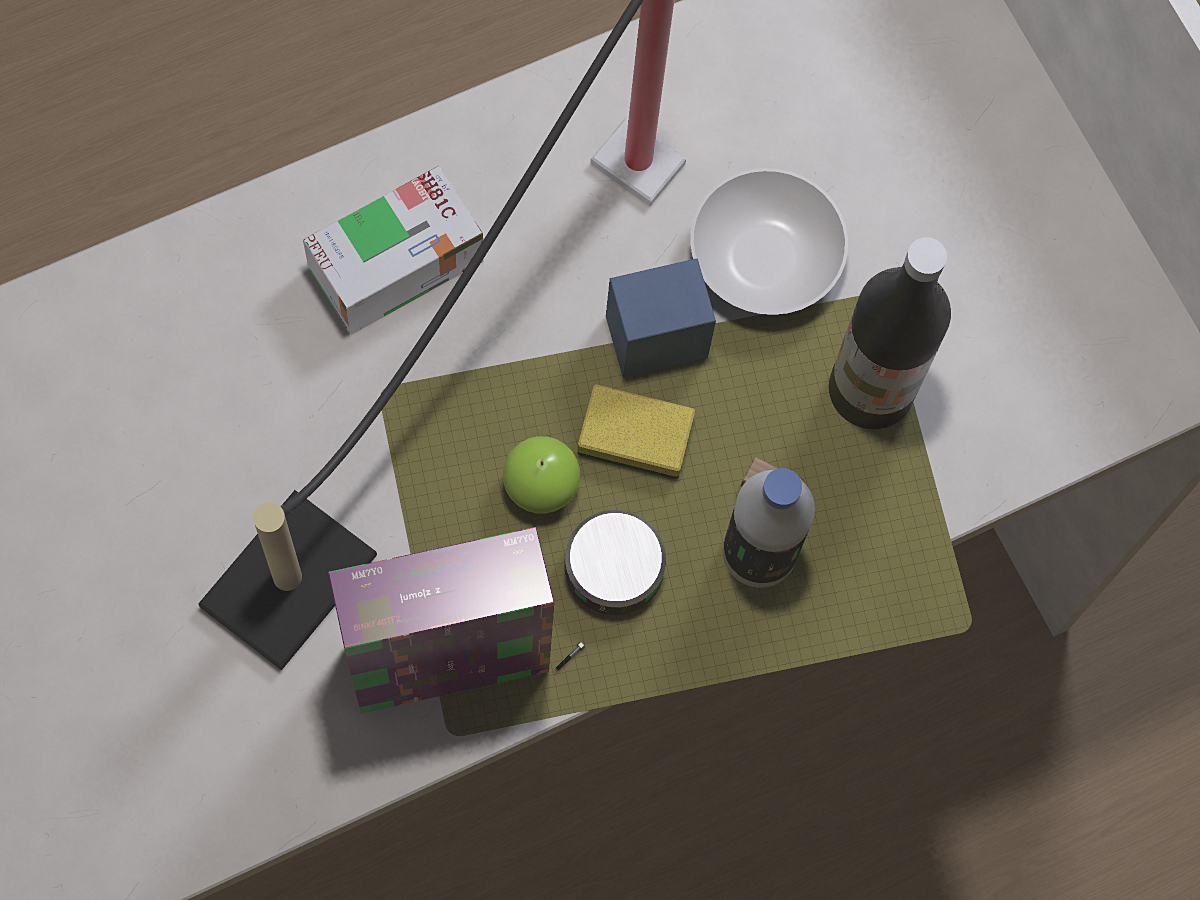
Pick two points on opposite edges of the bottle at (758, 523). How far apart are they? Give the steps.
Physical span ~ 6.1 cm
Endpoints: (732, 516), (805, 538)
Apparent span = sqrt((805 - 732)**2 + (538 - 516)**2) = 76 px
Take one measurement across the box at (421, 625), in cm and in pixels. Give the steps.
Physical span ~ 16.0 cm
Endpoints: (343, 643), (552, 597)
Apparent span = sqrt((552 - 343)**2 + (643 - 597)**2) = 214 px
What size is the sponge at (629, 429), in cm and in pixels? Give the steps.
Physical span ~ 8.9 cm
Endpoints: (585, 418), (686, 444)
Apparent span = sqrt((686 - 585)**2 + (444 - 418)**2) = 104 px
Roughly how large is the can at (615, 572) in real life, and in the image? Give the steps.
Physical span ~ 8.9 cm
Endpoints: (615, 510), (615, 614)
Apparent span = 614 - 510 = 104 px
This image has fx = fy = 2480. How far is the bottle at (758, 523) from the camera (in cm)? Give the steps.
Depth = focal length * physical span / apparent span = 2480 * 6.1 / 76 = 199.1 cm
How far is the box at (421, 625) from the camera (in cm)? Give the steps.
Depth = focal length * physical span / apparent span = 2480 * 16.0 / 214 = 185.4 cm
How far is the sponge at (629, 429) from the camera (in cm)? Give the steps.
Depth = focal length * physical span / apparent span = 2480 * 8.9 / 104 = 212.2 cm
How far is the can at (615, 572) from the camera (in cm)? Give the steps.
Depth = focal length * physical span / apparent span = 2480 * 8.9 / 104 = 212.2 cm
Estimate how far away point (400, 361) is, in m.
2.17
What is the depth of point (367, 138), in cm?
223.4
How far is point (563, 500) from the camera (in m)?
2.09
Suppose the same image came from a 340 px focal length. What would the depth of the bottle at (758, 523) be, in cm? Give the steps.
Depth = focal length * physical span / apparent span = 340 * 6.1 / 76 = 27.3 cm
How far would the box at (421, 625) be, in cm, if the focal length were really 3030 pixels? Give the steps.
Depth = focal length * physical span / apparent span = 3030 * 16.0 / 214 = 226.5 cm
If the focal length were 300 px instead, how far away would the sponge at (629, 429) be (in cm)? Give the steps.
Depth = focal length * physical span / apparent span = 300 * 8.9 / 104 = 25.7 cm
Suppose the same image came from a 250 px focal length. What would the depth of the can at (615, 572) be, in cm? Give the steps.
Depth = focal length * physical span / apparent span = 250 * 8.9 / 104 = 21.4 cm
